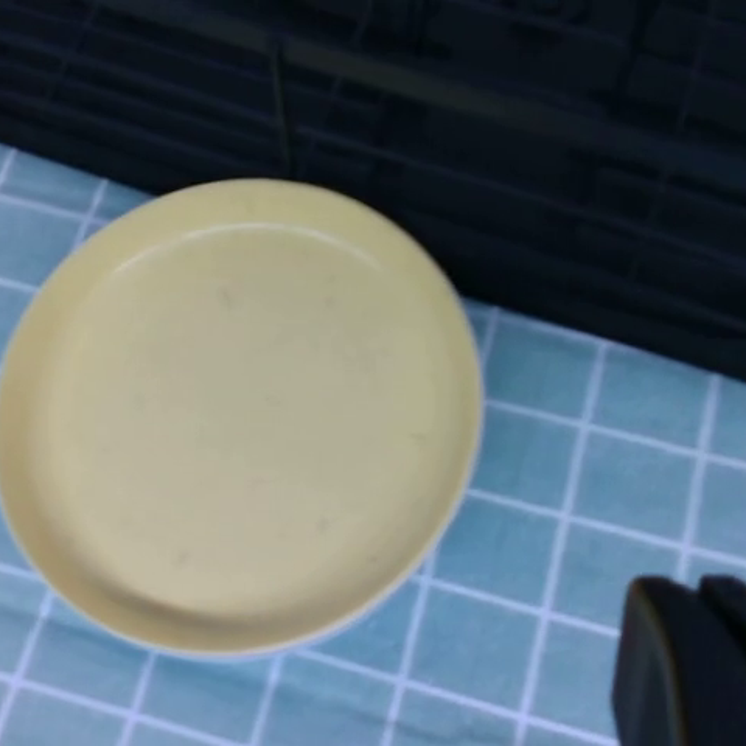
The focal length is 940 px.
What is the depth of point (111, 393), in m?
0.405
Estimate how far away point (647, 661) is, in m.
0.102
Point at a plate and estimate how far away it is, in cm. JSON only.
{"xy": [237, 423], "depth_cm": 39.8}
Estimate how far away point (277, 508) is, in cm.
38.5
